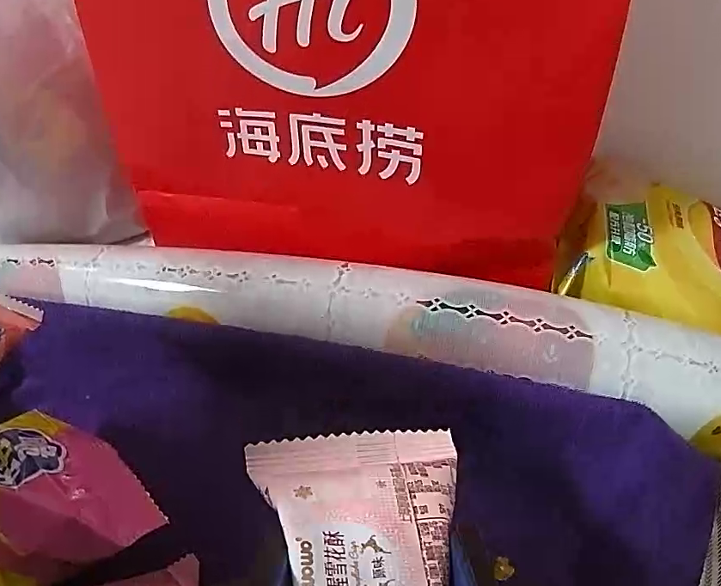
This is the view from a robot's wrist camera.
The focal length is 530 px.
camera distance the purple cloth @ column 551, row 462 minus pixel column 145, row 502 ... 44 millimetres
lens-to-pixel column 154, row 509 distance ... 146 millimetres
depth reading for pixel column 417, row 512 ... 109 millimetres
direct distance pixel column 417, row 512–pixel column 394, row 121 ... 152 millimetres
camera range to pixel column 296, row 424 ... 216 millimetres
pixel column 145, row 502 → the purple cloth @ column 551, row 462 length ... 151 millimetres
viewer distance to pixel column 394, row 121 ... 205 millimetres
